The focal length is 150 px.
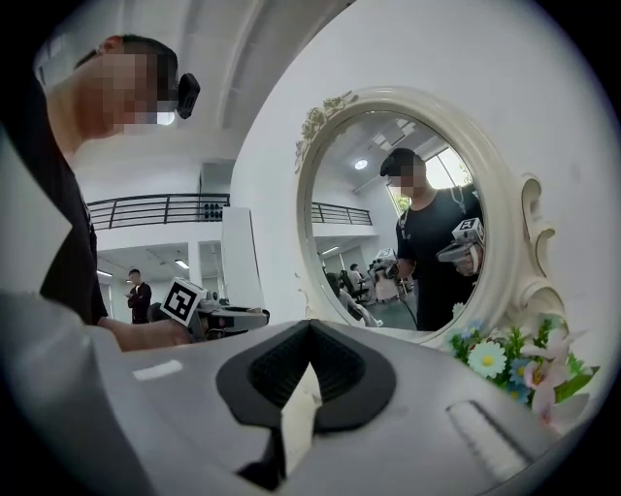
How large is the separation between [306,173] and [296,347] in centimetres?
49.6

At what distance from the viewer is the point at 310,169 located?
0.46m

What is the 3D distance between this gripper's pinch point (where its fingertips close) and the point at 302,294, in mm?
438

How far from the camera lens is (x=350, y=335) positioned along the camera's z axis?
0.260 ft

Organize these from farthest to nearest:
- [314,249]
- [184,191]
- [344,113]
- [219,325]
[184,191]
[314,249]
[344,113]
[219,325]

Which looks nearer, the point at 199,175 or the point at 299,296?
the point at 299,296

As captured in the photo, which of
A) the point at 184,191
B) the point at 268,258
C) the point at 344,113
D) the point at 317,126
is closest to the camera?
the point at 344,113

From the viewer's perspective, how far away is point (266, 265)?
0.98 m

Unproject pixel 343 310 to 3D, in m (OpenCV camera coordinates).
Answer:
(0.096, 0.190, 0.415)

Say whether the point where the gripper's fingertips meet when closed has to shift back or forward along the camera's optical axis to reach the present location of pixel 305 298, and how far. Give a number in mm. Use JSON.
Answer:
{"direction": "forward", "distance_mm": 404}

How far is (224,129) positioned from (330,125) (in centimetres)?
551.7

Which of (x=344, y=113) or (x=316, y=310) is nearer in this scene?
(x=344, y=113)

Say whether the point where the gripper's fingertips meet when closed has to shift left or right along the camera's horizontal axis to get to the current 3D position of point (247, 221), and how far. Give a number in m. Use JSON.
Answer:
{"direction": "left", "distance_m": 0.578}

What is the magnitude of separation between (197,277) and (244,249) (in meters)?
2.21

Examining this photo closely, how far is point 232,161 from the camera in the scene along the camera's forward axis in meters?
4.14

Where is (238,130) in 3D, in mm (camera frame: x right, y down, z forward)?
(-2386, -3859, 3765)

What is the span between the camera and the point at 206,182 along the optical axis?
12.155ft

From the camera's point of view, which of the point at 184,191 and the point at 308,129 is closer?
the point at 308,129

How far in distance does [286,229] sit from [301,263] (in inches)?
7.56

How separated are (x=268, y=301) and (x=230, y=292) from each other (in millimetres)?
312

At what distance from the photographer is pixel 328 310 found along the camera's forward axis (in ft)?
1.36

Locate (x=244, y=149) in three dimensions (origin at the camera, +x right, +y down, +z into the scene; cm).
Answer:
(-90.7, -133.1, 167.4)

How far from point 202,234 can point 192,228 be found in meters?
0.28

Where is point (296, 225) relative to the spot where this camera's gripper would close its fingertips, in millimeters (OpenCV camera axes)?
(-43, -131, 398)

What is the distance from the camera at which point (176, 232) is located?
248.6cm

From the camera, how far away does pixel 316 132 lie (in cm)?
36.9

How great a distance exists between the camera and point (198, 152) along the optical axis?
11.311 ft
